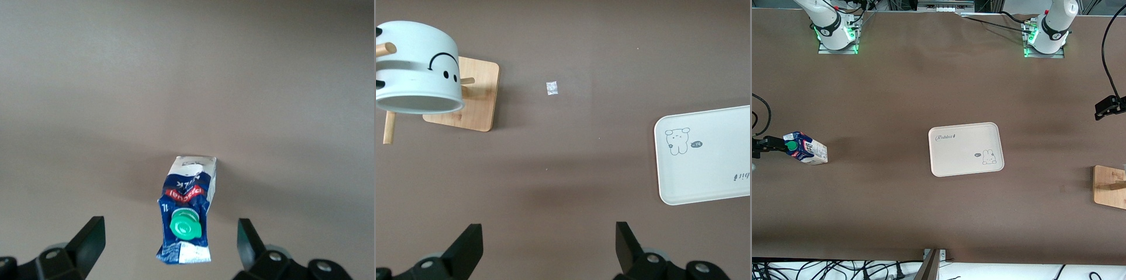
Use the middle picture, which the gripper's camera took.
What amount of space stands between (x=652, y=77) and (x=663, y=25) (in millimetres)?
119

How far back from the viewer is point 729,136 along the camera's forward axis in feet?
1.77

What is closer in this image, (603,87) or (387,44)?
(387,44)

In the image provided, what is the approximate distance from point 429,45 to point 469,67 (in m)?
0.28

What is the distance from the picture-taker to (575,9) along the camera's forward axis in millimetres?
508

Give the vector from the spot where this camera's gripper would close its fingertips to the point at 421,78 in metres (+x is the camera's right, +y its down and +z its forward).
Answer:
(-0.144, -0.131, 0.078)

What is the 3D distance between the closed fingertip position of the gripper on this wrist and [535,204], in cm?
40.9

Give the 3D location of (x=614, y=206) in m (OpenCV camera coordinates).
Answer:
(0.122, 0.158, 0.559)

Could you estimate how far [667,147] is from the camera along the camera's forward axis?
0.54m

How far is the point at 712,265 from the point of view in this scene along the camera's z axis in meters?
0.10

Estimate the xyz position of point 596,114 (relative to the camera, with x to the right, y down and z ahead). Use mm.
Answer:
(75, -65, 534)

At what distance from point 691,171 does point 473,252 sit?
550mm

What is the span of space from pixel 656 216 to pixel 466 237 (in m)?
0.54

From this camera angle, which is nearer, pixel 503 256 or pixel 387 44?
pixel 387 44

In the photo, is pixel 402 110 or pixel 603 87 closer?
pixel 402 110

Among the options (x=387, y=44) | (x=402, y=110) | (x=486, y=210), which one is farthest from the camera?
(x=486, y=210)

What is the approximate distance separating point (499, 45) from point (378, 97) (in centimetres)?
33.2

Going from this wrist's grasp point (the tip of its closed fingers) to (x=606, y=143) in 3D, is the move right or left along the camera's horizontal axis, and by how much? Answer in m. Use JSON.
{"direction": "right", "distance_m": 0.110}

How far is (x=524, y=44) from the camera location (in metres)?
0.52

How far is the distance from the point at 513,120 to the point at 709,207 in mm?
528

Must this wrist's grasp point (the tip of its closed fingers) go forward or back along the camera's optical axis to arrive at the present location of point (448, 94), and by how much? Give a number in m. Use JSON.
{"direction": "forward", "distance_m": 0.100}

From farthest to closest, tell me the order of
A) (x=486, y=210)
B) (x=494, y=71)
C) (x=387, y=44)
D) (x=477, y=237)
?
1. (x=486, y=210)
2. (x=494, y=71)
3. (x=387, y=44)
4. (x=477, y=237)

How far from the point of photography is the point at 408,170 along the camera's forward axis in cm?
54.8

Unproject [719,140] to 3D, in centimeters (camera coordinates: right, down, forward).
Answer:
(37.2, -0.4, 54.0)

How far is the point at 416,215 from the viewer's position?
56.0cm

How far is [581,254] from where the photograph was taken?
1.878ft

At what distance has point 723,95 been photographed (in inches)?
20.87
